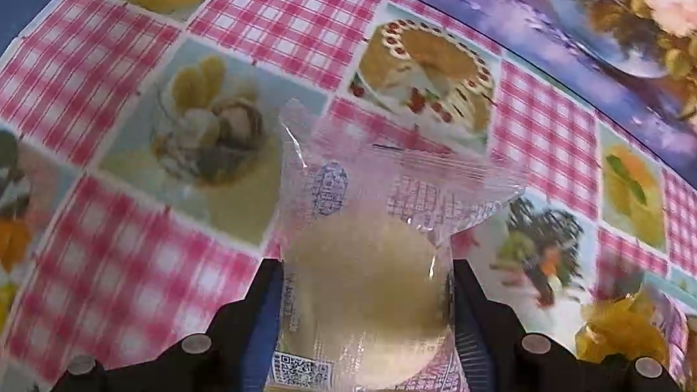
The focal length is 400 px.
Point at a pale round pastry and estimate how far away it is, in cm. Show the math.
Position in the image: (368, 276)
Opposite edges: (294, 303), (447, 303)
Size in the image = 447 − 294 = 153 px
True size ≈ 4.2 cm
Distance from the camera = focal length × true size / size in the image = 400 × 4.2 / 153 = 11.0 cm
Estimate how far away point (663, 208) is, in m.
0.345
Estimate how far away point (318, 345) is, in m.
0.097
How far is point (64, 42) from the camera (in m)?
0.225
